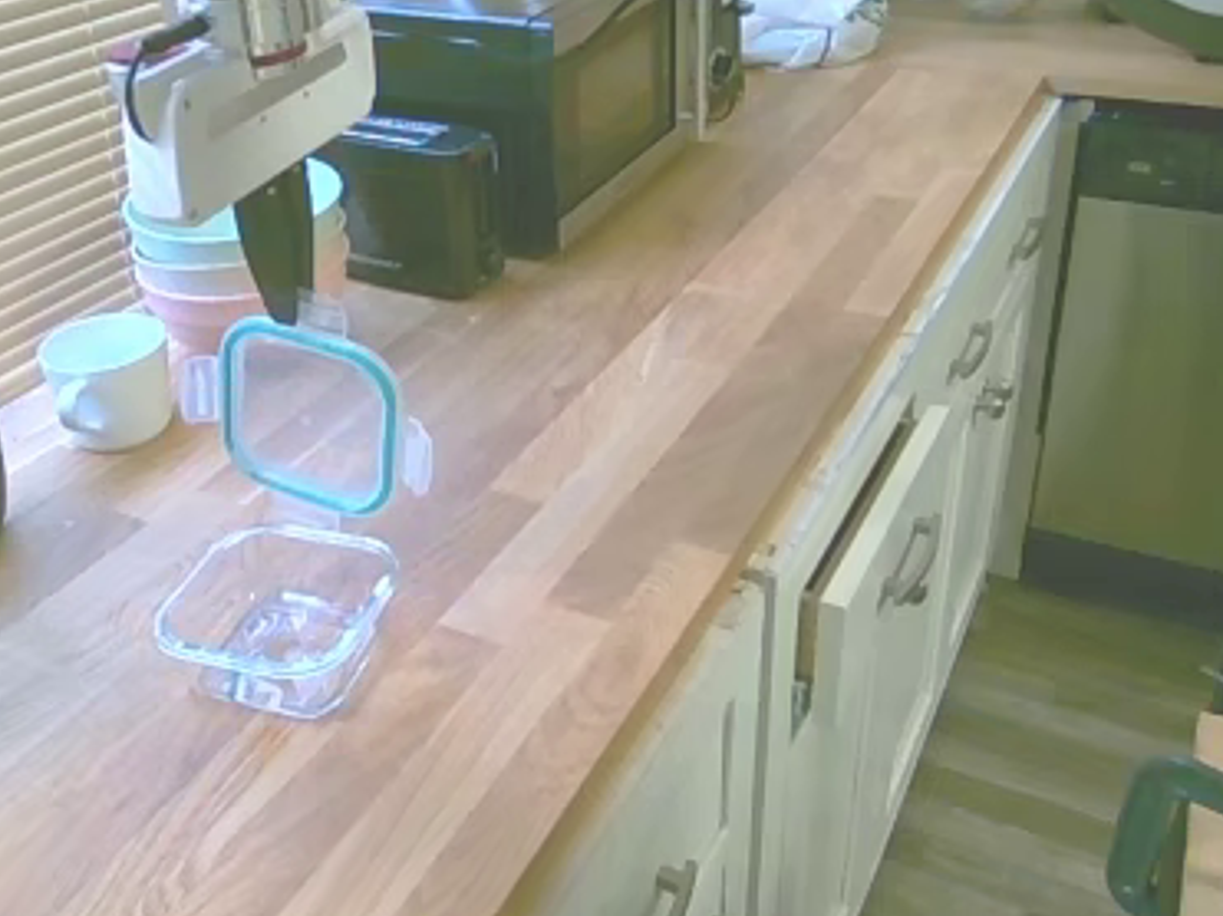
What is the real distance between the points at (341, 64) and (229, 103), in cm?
10.6
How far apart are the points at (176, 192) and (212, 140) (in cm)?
3.7
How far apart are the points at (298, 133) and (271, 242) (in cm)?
6.4
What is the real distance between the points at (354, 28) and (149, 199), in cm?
18.1
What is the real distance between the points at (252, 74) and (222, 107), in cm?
2.8
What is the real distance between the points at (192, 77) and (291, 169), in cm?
11.2
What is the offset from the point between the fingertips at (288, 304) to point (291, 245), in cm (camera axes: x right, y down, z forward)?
0.6, -3.4, -2.8
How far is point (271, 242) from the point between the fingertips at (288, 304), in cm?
5.4
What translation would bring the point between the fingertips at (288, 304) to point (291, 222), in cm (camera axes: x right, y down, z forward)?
0.6, -4.8, -2.9
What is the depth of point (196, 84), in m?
0.647
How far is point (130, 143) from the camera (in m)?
0.650
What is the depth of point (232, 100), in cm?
68.0
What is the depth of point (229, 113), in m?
0.679
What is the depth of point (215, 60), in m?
0.662
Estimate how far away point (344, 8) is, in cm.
74.1
